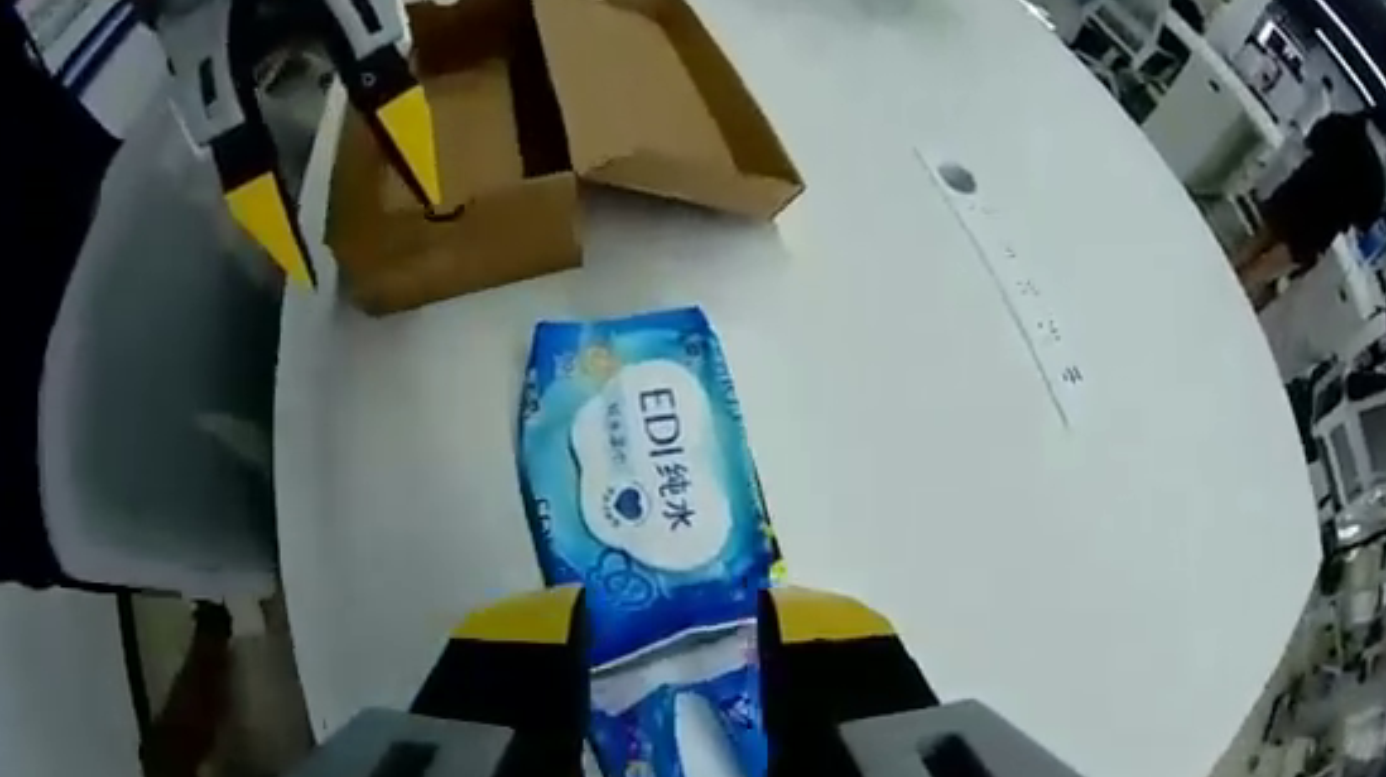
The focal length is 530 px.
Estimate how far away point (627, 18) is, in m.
0.44
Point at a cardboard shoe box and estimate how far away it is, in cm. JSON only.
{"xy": [569, 74], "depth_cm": 33.3}
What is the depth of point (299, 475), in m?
0.28
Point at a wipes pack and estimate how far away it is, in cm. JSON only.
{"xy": [647, 515], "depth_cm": 25.3}
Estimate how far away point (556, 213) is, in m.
0.30
